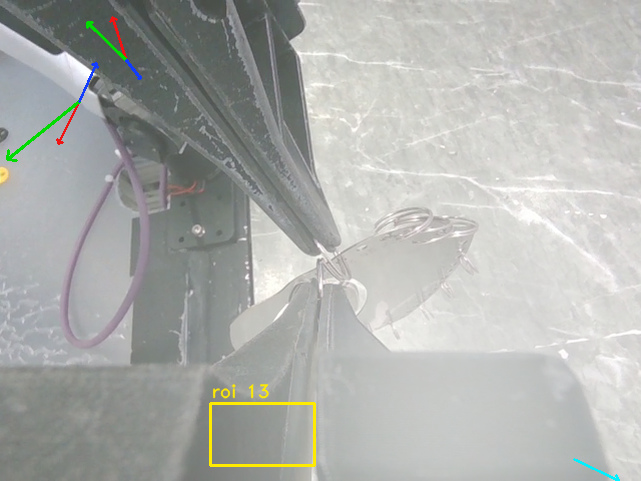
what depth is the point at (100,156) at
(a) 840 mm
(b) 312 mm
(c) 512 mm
c
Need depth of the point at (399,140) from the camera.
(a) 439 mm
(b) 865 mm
a
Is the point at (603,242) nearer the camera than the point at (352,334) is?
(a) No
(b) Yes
a
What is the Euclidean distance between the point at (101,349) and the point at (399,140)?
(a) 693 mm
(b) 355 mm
b
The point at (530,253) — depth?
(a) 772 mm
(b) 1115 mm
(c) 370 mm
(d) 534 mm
c
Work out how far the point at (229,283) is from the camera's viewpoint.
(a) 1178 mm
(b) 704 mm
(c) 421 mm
c
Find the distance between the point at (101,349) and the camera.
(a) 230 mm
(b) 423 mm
b
